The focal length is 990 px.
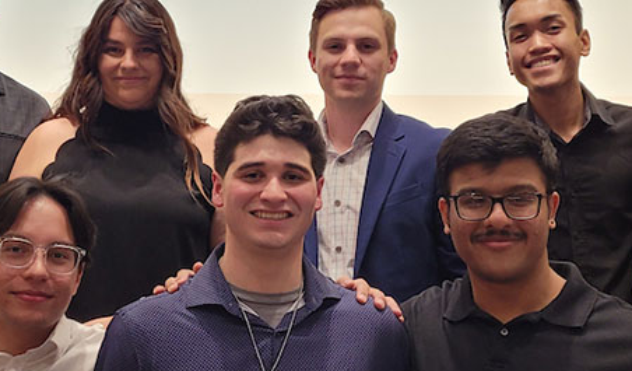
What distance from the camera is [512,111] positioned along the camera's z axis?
2966mm

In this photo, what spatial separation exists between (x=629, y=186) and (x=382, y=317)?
1.06 meters

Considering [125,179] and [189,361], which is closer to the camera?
[189,361]

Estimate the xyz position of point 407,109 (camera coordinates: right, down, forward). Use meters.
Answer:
(0.41, -0.34, 4.54)

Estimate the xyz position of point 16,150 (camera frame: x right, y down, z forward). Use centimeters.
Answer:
(-87, -10, 281)

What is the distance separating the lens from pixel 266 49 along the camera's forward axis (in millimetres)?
4511

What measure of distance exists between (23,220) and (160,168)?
62 cm

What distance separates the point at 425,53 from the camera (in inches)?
179

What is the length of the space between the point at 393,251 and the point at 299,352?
28.3 inches

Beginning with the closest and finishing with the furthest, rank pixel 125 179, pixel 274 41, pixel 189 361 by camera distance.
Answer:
pixel 189 361 → pixel 125 179 → pixel 274 41

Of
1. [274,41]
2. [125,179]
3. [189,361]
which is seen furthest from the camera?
[274,41]

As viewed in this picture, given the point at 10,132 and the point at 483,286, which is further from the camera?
the point at 10,132

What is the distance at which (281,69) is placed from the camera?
4.52m

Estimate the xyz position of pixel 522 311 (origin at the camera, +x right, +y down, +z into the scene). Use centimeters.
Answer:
(42, 26, 207)

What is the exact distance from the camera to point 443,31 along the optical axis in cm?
453

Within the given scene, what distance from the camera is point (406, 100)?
4.53 m

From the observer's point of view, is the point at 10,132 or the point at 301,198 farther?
the point at 10,132

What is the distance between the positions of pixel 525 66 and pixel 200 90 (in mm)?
1978

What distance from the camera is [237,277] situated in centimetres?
201

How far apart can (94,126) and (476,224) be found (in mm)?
1106

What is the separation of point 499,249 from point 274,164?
48 centimetres

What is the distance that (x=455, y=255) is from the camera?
8.63 ft

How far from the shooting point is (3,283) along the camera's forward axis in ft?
6.46
